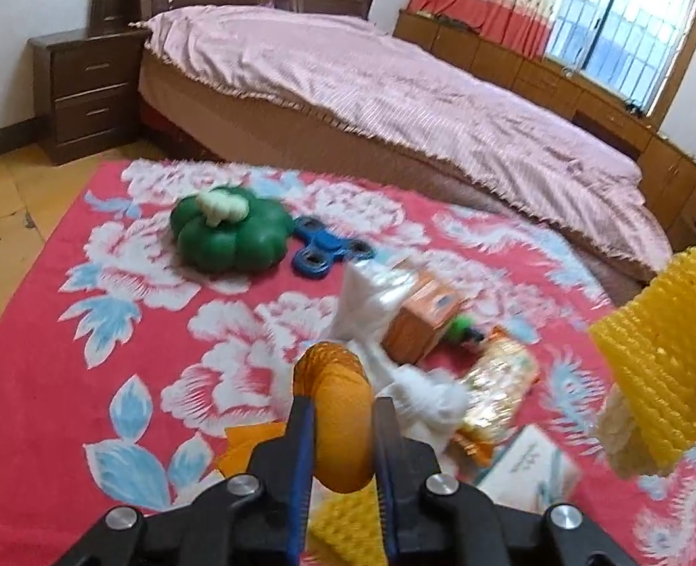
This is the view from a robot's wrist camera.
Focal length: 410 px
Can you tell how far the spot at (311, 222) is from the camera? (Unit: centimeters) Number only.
34.3
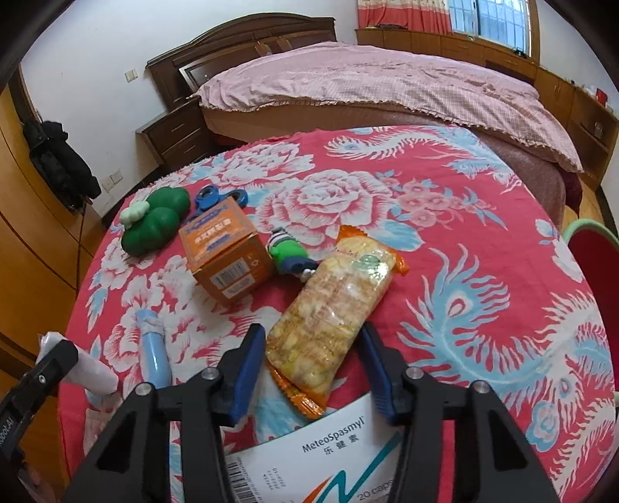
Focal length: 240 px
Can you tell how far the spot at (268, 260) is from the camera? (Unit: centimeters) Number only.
14.3
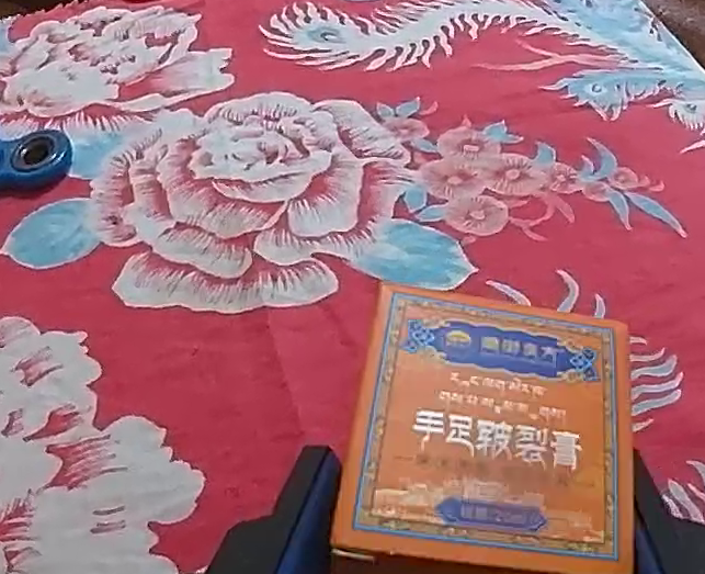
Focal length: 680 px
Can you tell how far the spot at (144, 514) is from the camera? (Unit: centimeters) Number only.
16.4
